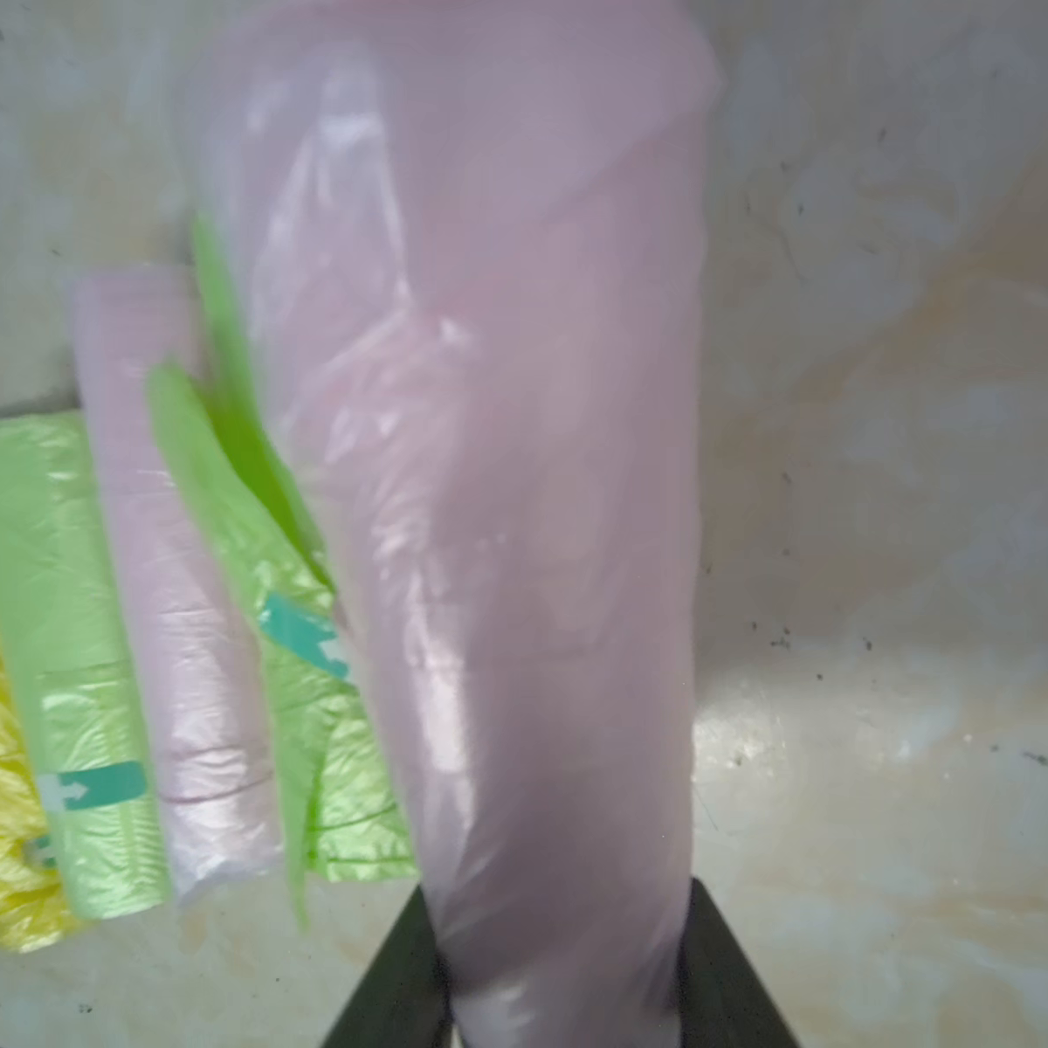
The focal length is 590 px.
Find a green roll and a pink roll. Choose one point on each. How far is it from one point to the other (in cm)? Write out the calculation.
Green roll: pixel (20, 467), depth ≈ 14.6 cm
Pink roll: pixel (136, 307), depth ≈ 12.7 cm
Difference in the image plane ≈ 5.2 cm
Depth difference = 14.6 - 12.7 = 1.9 cm
Distance = sqrt(difference in the image plane^2 + depth difference^2) = sqrt(5.2^2 + 1.9^2) = 5.5 cm
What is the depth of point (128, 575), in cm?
13.9
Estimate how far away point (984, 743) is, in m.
0.128
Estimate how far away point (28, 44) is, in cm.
16.7
